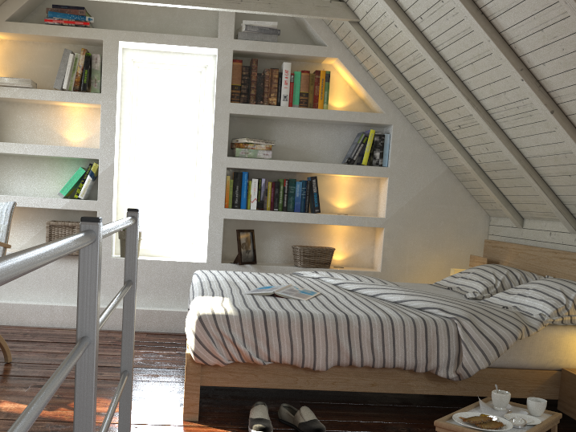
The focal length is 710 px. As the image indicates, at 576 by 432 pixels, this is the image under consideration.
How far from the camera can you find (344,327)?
268cm

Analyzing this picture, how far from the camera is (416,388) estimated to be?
9.15 feet

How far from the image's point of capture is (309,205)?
4.75m

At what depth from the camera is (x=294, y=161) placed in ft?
14.8

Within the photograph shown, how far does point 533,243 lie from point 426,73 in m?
1.15

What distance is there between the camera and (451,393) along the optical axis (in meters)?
2.81

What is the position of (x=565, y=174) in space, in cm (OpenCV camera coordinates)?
(127, -18, 336)

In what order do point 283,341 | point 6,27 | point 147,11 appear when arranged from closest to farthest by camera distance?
point 283,341 → point 6,27 → point 147,11

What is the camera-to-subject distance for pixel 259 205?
4.54 m

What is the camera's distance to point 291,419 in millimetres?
2680

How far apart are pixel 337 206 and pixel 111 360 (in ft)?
6.30

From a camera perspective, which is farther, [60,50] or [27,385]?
[60,50]

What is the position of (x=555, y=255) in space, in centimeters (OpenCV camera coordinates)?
(133, 20, 361)

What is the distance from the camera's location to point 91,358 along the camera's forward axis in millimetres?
1117

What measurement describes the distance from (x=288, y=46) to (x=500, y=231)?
69.0 inches

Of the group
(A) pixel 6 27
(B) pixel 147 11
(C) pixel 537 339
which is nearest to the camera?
(C) pixel 537 339

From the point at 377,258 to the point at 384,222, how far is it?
0.27m

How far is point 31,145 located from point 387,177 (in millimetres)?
2231

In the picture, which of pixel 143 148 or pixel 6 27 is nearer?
pixel 6 27

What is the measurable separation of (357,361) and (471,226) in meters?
2.25

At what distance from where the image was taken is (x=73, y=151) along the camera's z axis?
434 cm

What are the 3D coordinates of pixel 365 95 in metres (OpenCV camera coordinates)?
(0.49, -0.76, 4.63)

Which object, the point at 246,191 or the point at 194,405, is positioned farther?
the point at 246,191
